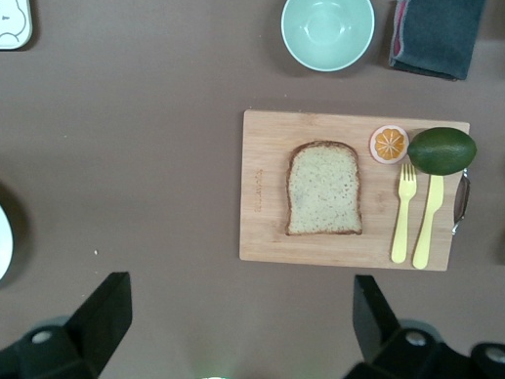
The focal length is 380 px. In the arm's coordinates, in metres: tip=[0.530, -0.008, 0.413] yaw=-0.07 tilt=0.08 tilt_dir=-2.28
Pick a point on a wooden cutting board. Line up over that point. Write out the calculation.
Wooden cutting board: pixel (272, 134)
Going straight down, the gripper lands at: (273, 138)
Offset right in the image ≈ -0.001 m
Offset up in the image ≈ 0.006 m
Image right, in the arm's axes = (cos(yaw), sin(yaw)) = (cos(-0.07), sin(-0.07)) = (0.998, -0.070)
Image up, in the arm's axes = (-sin(yaw), cos(yaw)) = (0.070, 0.998)
Move = offset right * image right + offset up * image up = -0.001 * (0.998, -0.070) + 0.006 * (0.070, 0.998) = (-0.001, 0.006) m
Goal = tip + move = (0.530, -0.008) + (-0.001, 0.006) = (0.529, -0.002) m
Length of the move = sqrt((-0.001)^2 + 0.006^2) = 0.006 m
Already lined up (within 0.02 m)? 0.006 < 0.02, so yes
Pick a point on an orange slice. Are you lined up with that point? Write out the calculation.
Orange slice: pixel (389, 140)
Going straight down, the gripper lands at: (273, 138)
Offset right in the image ≈ 0.169 m
Offset up in the image ≈ -0.003 m
Image right, in the arm's axes = (cos(yaw), sin(yaw)) = (cos(-0.07), sin(-0.07)) = (0.998, -0.070)
Image up, in the arm's axes = (-sin(yaw), cos(yaw)) = (0.070, 0.998)
Move = offset right * image right + offset up * image up = 0.169 * (0.998, -0.070) + (-0.003) * (0.070, 0.998) = (0.168, -0.015) m
Goal = tip + move = (0.530, -0.008) + (0.168, -0.015) = (0.698, -0.023) m
Length of the move = sqrt(0.168^2 + (-0.015)^2) = 0.169 m
Lined up (within 0.02 m)? 0.169 >= 0.02, so no
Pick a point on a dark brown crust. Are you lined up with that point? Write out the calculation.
Dark brown crust: pixel (319, 144)
Going straight down, the gripper lands at: (273, 138)
Offset right in the image ≈ 0.068 m
Offset up in the image ≈ -0.007 m
Image right, in the arm's axes = (cos(yaw), sin(yaw)) = (cos(-0.07), sin(-0.07)) = (0.998, -0.070)
Image up, in the arm's axes = (-sin(yaw), cos(yaw)) = (0.070, 0.998)
Move = offset right * image right + offset up * image up = 0.068 * (0.998, -0.070) + (-0.007) * (0.070, 0.998) = (0.067, -0.012) m
Goal = tip + move = (0.530, -0.008) + (0.067, -0.012) = (0.597, -0.020) m
Length of the move = sqrt(0.067^2 + (-0.012)^2) = 0.068 m
Lined up (within 0.02 m)? 0.068 >= 0.02, so no
